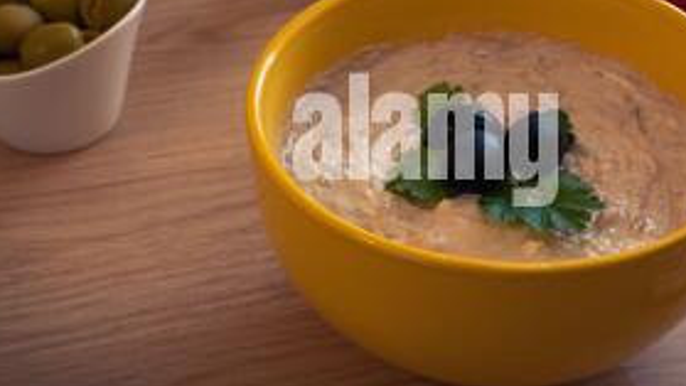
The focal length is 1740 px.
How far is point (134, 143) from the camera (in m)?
0.599
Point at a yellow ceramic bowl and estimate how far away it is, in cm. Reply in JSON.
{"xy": [478, 288], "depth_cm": 46.1}
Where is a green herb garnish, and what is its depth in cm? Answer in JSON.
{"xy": [502, 197], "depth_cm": 50.7}
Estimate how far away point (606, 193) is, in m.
0.518
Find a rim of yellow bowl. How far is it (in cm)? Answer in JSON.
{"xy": [473, 261], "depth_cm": 45.8}
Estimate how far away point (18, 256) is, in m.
0.556
